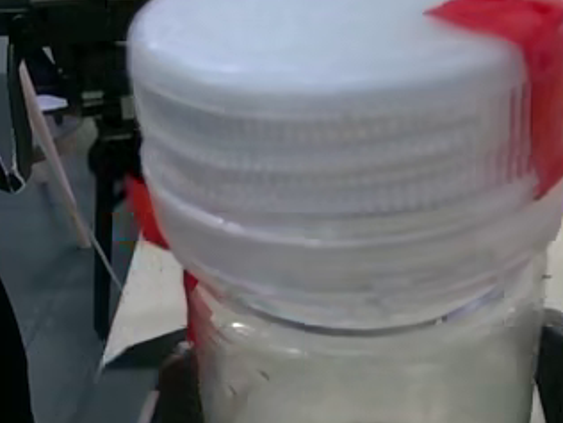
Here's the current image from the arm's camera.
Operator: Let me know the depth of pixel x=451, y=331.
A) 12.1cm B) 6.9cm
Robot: B
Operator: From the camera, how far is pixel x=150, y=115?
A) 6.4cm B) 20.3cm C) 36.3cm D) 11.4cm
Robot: A
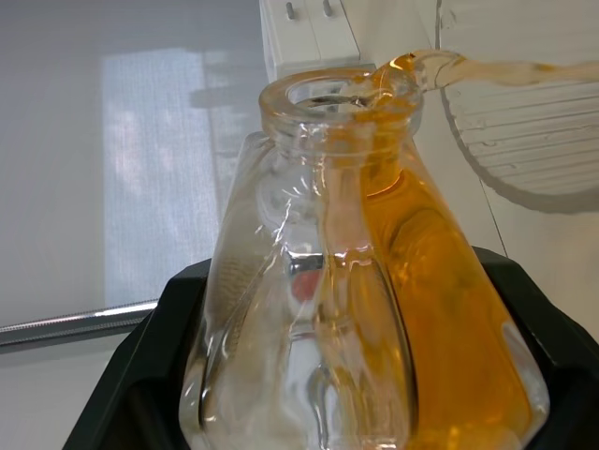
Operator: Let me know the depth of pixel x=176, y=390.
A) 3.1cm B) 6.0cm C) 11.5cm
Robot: B
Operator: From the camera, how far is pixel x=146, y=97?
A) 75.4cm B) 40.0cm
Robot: A
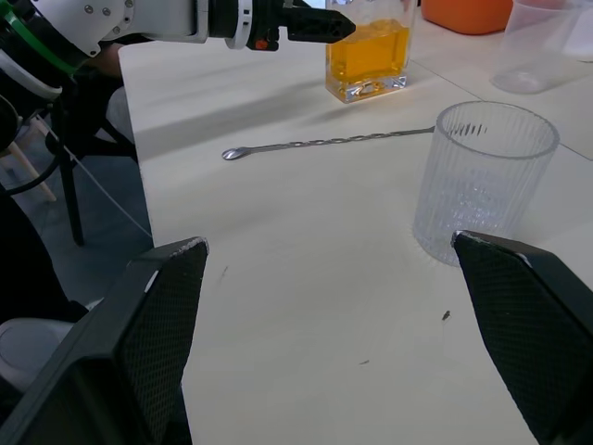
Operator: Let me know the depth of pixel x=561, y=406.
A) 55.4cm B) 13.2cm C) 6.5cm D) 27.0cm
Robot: C
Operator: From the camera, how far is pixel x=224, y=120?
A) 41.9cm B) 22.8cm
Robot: A
